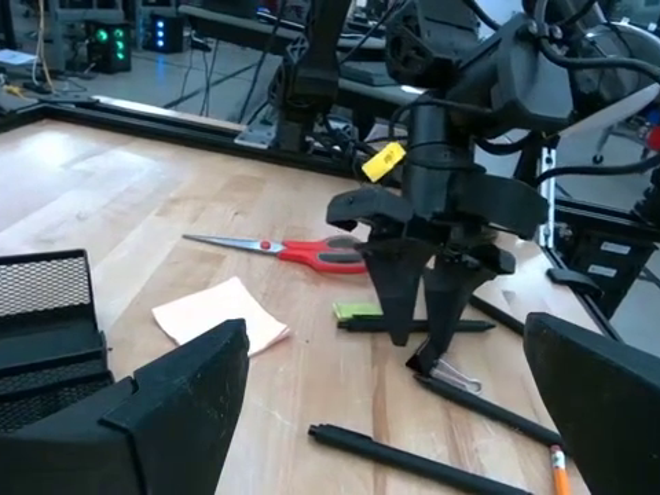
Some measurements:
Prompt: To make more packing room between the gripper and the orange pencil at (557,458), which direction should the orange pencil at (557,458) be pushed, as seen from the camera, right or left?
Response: Right

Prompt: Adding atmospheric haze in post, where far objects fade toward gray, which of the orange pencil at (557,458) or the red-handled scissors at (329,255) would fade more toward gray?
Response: The red-handled scissors

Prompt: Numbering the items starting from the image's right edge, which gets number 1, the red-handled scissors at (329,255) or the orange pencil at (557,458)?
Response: The orange pencil

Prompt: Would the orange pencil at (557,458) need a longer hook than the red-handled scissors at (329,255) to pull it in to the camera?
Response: No

